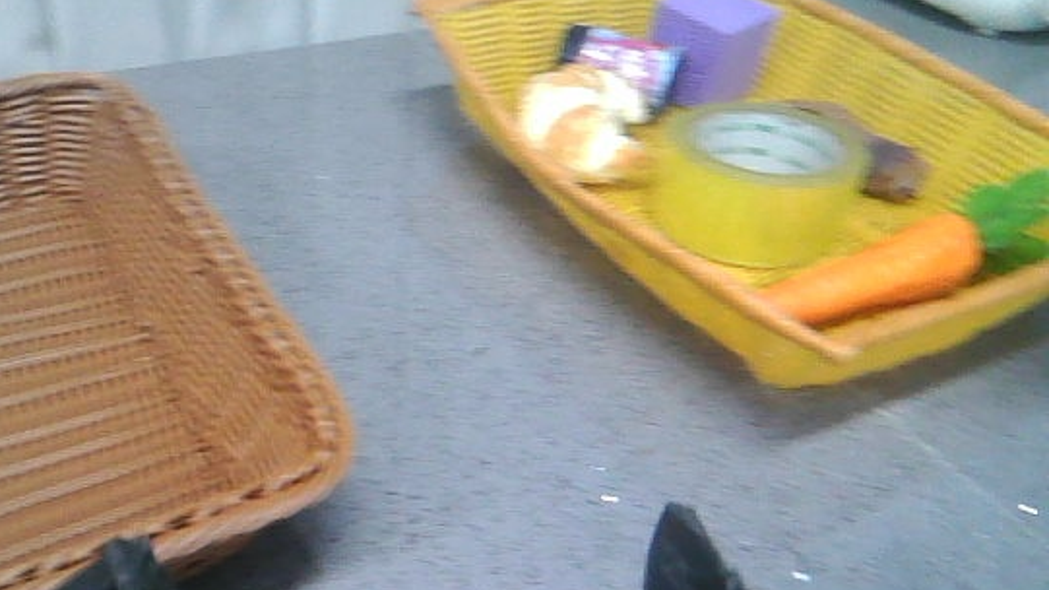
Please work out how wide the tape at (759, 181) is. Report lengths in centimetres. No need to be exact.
roughly 10 cm
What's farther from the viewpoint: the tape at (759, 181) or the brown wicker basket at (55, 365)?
The tape is the more distant one.
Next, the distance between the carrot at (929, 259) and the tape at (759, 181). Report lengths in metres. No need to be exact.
Somewhere around 0.09 m.
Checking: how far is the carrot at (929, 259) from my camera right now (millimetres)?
I'd say 478 mm.
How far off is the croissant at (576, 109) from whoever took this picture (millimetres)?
Roughly 564 mm.
